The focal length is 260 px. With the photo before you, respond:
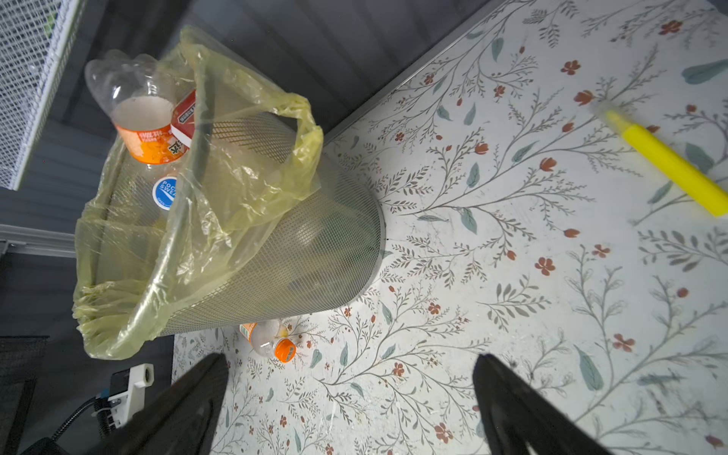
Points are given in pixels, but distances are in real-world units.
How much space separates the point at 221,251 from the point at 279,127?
0.09m

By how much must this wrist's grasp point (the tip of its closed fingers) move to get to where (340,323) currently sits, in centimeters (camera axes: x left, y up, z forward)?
(1.6, -10.1, 31.1)

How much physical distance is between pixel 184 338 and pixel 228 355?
23.4 centimetres

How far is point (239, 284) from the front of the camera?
0.21m

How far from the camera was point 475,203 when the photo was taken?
321 millimetres

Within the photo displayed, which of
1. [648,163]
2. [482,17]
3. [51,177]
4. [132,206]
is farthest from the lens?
[51,177]

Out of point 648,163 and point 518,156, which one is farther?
point 518,156

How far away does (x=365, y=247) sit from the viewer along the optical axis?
0.36 meters

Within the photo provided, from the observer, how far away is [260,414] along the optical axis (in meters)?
0.47

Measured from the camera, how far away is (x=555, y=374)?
0.24m

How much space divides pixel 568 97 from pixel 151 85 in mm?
449

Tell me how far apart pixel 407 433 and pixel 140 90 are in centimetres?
47.1

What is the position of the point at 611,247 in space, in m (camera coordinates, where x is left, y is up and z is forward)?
(-0.245, -0.022, 0.240)

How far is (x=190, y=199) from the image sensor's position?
0.499 feet

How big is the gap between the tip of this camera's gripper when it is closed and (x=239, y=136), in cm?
14.8

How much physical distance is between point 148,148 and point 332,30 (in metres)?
0.29

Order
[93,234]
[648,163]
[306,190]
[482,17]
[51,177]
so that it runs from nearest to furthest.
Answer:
[306,190]
[648,163]
[93,234]
[482,17]
[51,177]

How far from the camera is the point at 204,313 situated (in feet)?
0.71

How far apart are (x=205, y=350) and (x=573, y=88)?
32.13 inches

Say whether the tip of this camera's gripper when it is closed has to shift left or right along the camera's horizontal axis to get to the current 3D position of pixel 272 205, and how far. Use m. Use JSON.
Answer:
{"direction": "left", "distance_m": 0.053}

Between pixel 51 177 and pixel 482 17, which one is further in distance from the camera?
pixel 51 177

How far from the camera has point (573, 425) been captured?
0.06 meters

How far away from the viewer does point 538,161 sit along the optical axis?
29.0cm

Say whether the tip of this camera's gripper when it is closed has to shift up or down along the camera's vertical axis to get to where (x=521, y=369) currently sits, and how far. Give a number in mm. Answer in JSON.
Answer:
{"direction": "down", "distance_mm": 90}

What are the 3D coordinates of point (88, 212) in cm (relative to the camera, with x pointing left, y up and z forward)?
(30.4, 1.0, 29.5)

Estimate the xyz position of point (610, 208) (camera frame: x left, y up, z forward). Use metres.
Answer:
(-0.250, 0.012, 0.245)

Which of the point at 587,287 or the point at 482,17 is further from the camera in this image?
the point at 482,17
